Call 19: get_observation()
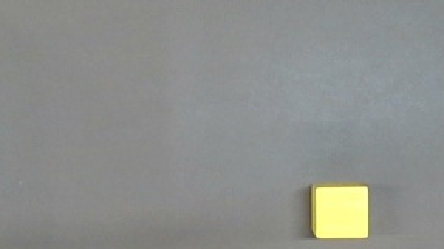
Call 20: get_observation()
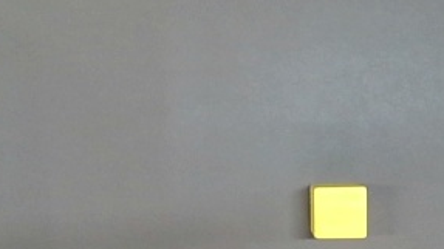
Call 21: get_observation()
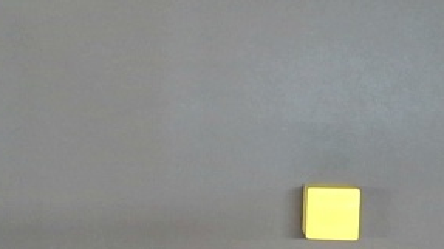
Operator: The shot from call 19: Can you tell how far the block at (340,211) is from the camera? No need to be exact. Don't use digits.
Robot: fifty-six centimetres
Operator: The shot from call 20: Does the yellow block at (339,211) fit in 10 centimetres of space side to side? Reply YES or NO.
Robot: YES
